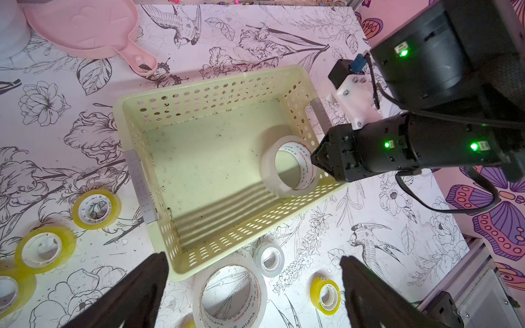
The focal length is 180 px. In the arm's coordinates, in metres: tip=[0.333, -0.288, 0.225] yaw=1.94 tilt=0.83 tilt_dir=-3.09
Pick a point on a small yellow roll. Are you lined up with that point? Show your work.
Small yellow roll: at (46, 248)
Where the gripper would land if it went straight down: (211, 238)
Offset right in the image ≈ -0.200 m
Offset up in the image ≈ -0.007 m
Image right, in the arm's axes = (cos(yaw), sin(yaw)) = (cos(1.94), sin(1.94)) = (-0.361, 0.933)
Image up, in the arm's axes = (-sin(yaw), cos(yaw)) = (-0.933, -0.361)
Move = offset right × image right + offset up × image up = -0.200 × (-0.361, 0.933) + (-0.007) × (-0.933, -0.361) = (0.079, -0.184) m
Goal = tip + move = (0.333, -0.288) + (0.079, -0.184) = (0.412, -0.472) m
Length of the move = √(0.079² + (-0.184)²) = 0.200 m
Lined up (within 0.02 m)? 0.200 ≥ 0.02, so no
